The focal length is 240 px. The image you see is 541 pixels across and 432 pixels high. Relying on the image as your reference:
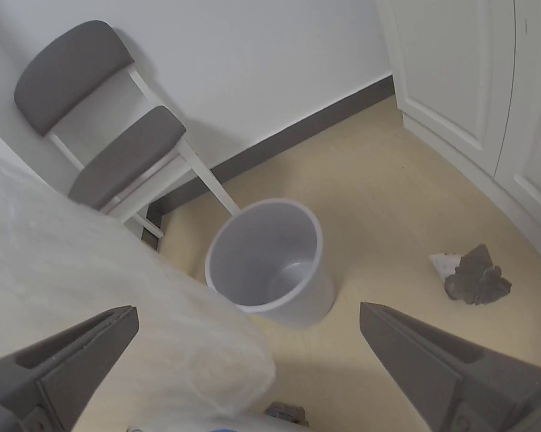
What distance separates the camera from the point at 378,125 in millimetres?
834

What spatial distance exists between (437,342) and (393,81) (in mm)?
1083

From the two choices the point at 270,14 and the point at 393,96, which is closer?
the point at 270,14

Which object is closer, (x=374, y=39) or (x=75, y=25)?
(x=75, y=25)

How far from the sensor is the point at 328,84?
0.81m

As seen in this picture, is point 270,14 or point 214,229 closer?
point 270,14

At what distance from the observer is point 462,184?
0.57m

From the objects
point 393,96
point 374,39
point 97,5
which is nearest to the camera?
point 97,5

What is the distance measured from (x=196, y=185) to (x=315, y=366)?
2.614 feet

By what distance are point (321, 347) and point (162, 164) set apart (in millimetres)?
519

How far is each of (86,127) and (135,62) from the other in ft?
1.00

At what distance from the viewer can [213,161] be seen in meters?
0.93

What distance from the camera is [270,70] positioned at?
733mm

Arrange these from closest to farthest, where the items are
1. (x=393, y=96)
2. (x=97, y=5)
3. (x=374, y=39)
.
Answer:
(x=97, y=5)
(x=374, y=39)
(x=393, y=96)

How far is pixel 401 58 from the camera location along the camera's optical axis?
1.782 feet

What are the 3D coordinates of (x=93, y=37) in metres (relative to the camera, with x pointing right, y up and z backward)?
(-0.497, 0.501, -0.463)

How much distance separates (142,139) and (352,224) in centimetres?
57.8

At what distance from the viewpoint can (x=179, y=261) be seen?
847 mm

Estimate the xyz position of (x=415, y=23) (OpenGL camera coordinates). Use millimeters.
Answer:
(344, 423, -405)

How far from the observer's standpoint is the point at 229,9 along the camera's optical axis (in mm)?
565

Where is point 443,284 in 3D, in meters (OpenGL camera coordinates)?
(0.381, -0.156, -0.471)

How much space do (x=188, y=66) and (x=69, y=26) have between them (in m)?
0.42

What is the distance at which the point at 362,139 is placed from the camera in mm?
829
